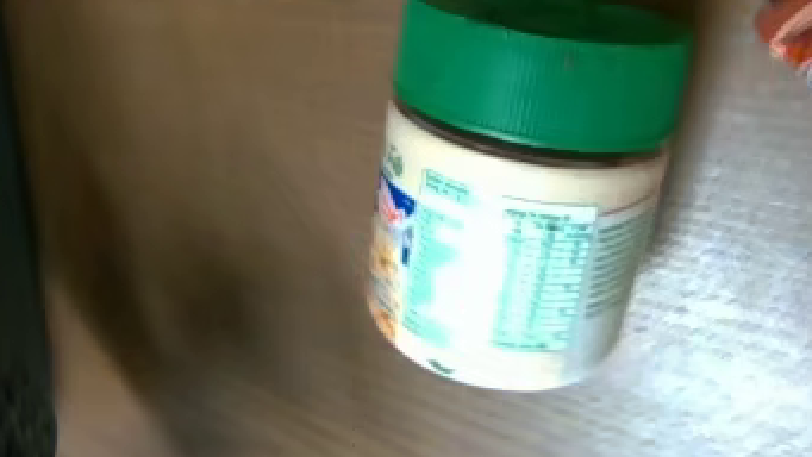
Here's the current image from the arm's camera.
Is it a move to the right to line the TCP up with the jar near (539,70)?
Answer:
yes
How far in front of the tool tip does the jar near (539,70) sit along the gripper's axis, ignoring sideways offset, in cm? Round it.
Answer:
7 cm forward.
